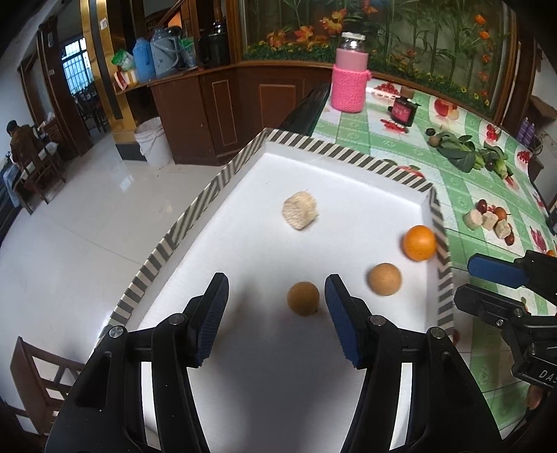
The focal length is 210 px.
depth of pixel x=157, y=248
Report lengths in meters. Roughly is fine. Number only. 0.14
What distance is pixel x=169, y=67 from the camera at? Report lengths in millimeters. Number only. 954
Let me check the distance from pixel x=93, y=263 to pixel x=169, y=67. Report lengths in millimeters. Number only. 1374
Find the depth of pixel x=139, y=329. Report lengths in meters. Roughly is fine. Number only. 0.13
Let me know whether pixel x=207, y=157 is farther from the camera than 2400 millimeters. No.
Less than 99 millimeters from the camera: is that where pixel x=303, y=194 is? No.
